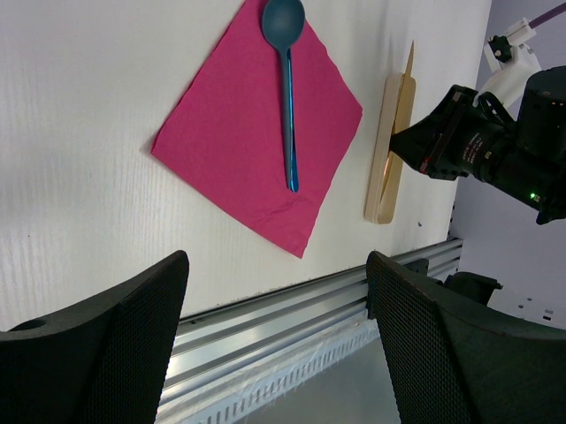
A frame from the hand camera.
Input: Give the straight-line distance between the blue spoon and the tool tip.
Output: 9.4 in
